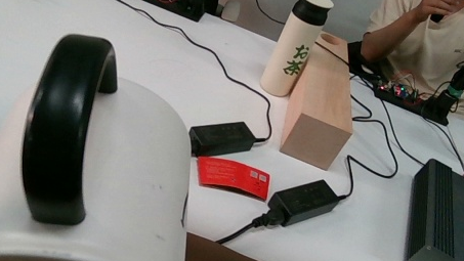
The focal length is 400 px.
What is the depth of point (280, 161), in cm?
69.2
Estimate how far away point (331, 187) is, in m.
0.681
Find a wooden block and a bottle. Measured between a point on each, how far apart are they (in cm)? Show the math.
Wooden block: pixel (318, 129), depth: about 66.4 cm
Bottle: pixel (308, 14), depth: about 73.9 cm
Difference across the image: about 21.6 cm
Depth difference = 73.9 - 66.4 = 7.5 cm
Straight-line distance = sqrt(difference across the image^2 + depth difference^2) = sqrt(21.6^2 + 7.5^2) = 22.9 cm
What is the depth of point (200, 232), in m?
0.530
